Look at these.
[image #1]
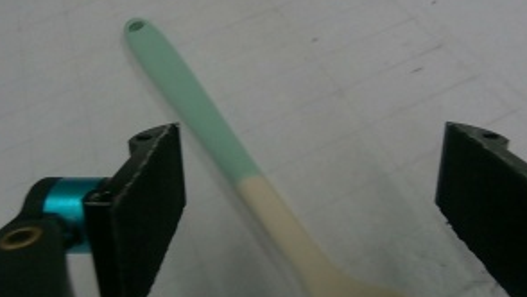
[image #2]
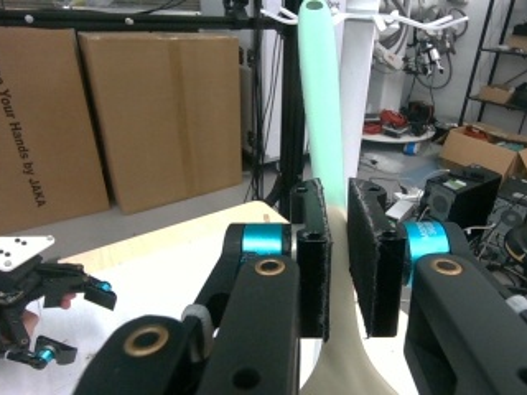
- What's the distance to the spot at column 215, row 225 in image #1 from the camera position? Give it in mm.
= 122
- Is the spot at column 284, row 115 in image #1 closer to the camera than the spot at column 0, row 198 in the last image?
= yes
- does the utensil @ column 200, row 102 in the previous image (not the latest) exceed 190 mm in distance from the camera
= no
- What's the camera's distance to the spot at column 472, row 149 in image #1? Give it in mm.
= 83
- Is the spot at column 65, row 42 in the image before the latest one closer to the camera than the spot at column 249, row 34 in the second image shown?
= yes
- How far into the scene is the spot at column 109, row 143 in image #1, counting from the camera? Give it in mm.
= 147
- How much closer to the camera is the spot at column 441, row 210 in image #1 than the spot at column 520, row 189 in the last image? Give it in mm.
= 1405
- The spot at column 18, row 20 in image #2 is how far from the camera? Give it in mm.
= 1603
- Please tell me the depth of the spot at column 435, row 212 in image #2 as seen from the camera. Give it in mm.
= 1624
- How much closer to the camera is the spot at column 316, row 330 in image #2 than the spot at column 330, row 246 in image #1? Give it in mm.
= 35
